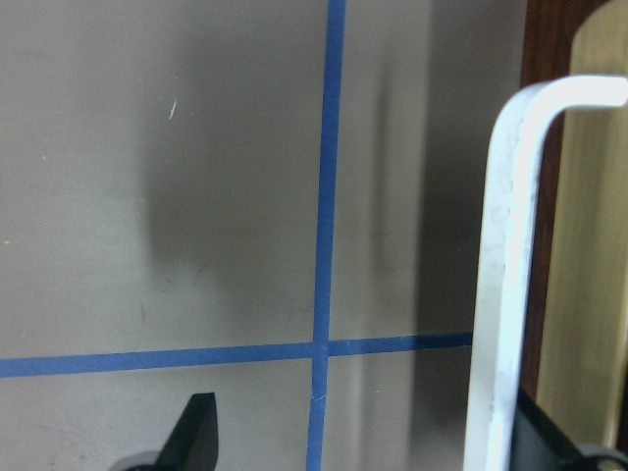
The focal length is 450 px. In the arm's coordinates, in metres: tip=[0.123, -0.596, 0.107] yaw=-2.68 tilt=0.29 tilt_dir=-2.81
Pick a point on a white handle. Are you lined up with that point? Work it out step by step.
White handle: at (500, 275)
Where the gripper would land: (285, 310)
Offset right in the image ≈ 0.037 m
Offset up in the image ≈ 0.048 m
Image right, in the arm's axes = (cos(yaw), sin(yaw)) = (cos(-2.68), sin(-2.68)) = (-0.895, -0.445)
Image up, in the arm's axes = (-sin(yaw), cos(yaw)) = (0.445, -0.895)
Move = offset right * image right + offset up * image up = 0.037 * (-0.895, -0.445) + 0.048 * (0.445, -0.895) = (-0.012, -0.059) m
Target = tip + move = (0.123, -0.596) + (-0.012, -0.059) = (0.111, -0.655) m
Length of the move = sqrt((-0.012)^2 + (-0.059)^2) = 0.060 m
Lined up (within 0.02 m)? 0.060 >= 0.02, so no
